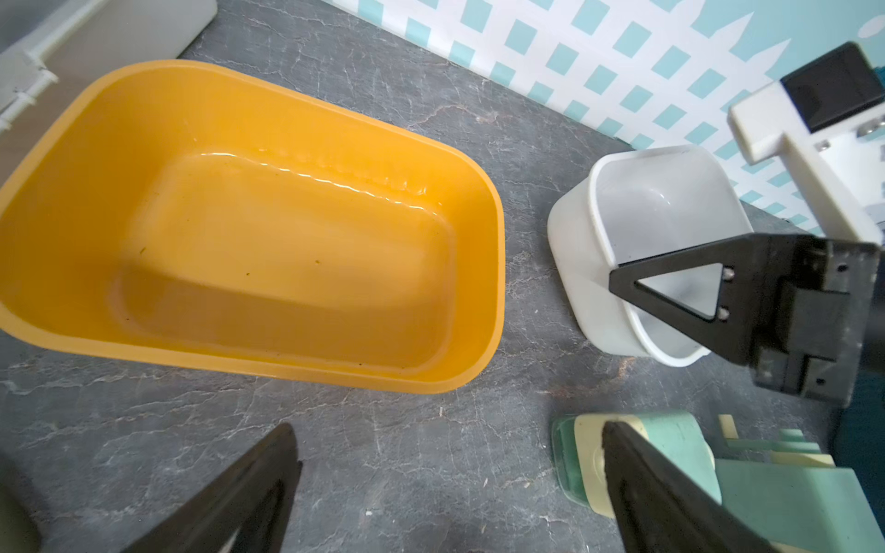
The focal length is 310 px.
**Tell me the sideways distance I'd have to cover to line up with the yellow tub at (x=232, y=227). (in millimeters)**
152 mm left

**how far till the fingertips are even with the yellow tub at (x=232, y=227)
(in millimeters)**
145 mm

